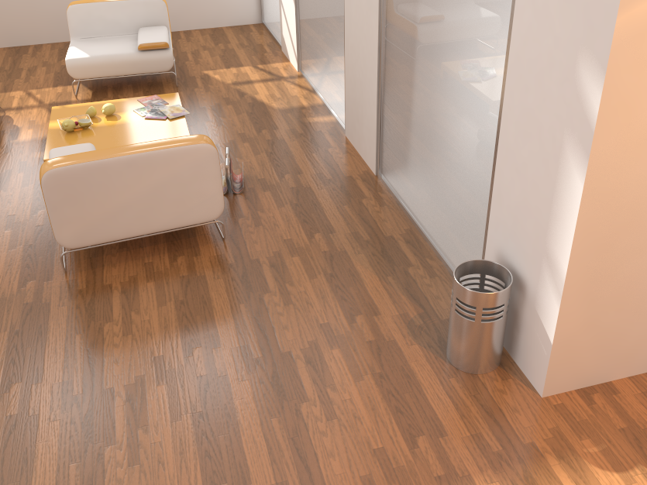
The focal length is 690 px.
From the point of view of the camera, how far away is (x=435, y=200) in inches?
148

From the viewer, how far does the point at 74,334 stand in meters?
3.36

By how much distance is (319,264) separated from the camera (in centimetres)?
381

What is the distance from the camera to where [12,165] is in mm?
4941

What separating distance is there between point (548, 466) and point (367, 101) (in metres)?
2.70

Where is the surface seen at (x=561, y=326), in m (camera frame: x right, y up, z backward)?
(0.95, -0.33, -2.74)

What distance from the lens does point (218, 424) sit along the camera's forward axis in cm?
286

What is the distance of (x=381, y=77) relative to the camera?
4.27 metres

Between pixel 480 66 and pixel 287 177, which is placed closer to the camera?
pixel 480 66

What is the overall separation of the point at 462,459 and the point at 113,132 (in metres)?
3.52

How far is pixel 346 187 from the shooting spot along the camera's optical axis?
454 cm

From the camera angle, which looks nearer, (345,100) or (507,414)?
(507,414)

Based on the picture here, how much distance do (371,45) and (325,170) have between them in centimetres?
92

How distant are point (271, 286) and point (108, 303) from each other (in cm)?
84

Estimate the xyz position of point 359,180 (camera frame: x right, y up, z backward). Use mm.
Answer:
(246, 416, -4623)

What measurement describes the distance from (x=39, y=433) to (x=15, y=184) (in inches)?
93.6

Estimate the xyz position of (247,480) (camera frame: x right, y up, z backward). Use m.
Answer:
(-0.29, -0.90, -2.63)

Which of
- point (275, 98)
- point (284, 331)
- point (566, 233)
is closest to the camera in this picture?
point (566, 233)

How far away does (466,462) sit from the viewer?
2.67 meters

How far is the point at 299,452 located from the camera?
108 inches

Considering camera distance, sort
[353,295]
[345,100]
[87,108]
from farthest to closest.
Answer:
[87,108] → [345,100] → [353,295]

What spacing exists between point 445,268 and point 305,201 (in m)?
1.09

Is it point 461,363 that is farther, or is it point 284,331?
point 284,331
